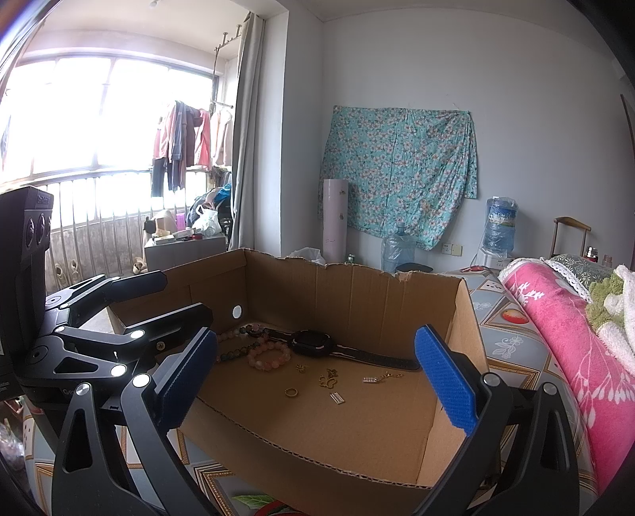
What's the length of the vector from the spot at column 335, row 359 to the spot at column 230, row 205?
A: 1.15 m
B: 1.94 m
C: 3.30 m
B: 1.94 m
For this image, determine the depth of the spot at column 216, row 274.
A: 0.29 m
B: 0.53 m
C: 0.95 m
A: 0.29 m
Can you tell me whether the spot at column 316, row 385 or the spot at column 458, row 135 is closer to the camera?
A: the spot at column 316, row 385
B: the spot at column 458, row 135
A: the spot at column 316, row 385
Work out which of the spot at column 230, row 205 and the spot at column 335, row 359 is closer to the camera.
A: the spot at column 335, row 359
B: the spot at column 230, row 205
A: the spot at column 335, row 359
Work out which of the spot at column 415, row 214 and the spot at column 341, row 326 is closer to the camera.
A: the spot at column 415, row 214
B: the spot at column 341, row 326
B: the spot at column 341, row 326
